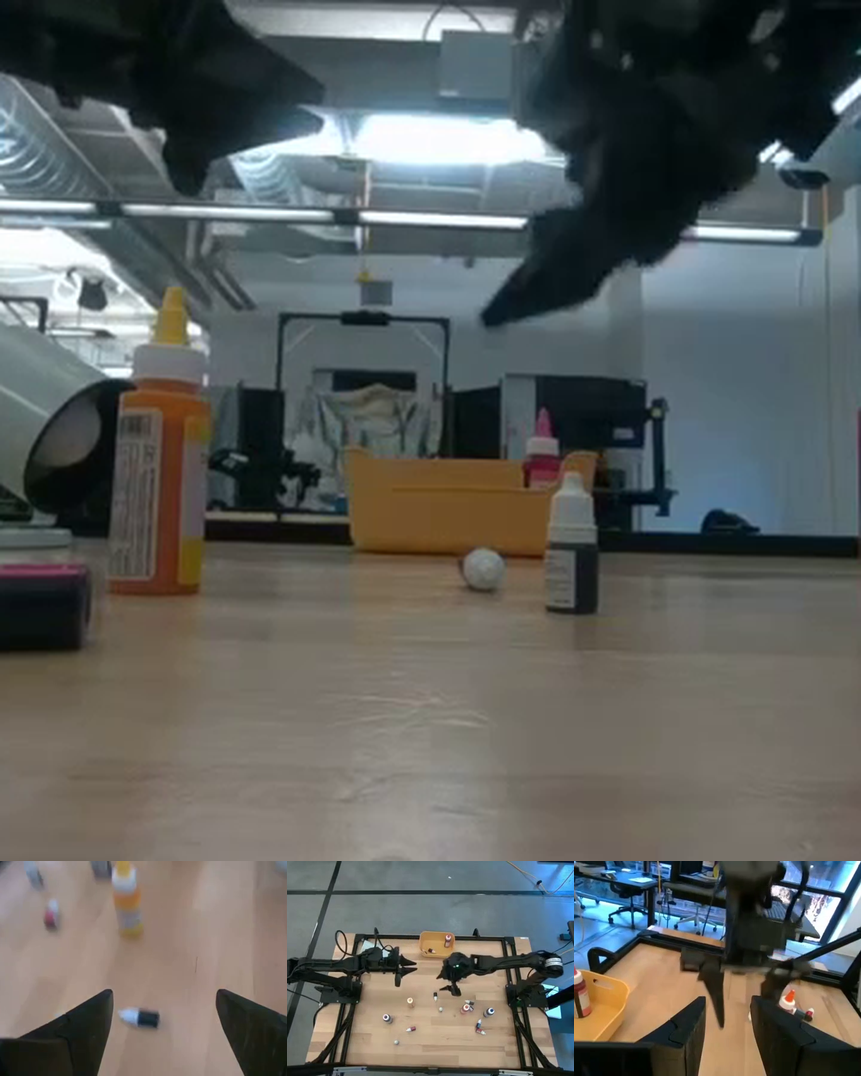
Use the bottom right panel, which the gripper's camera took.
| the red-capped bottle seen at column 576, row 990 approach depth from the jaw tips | 22.1 cm |
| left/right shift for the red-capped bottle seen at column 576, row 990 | left: 25.0 cm |
